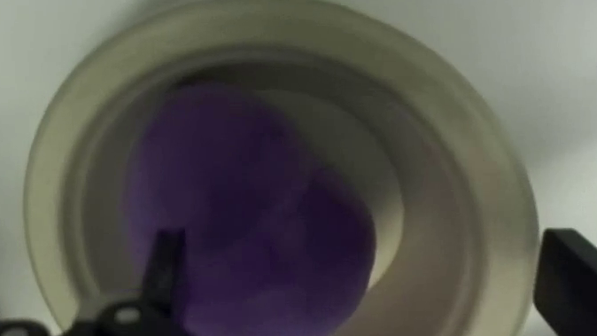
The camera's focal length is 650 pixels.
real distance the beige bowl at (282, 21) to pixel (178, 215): 61 millimeters
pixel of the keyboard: Not in frame
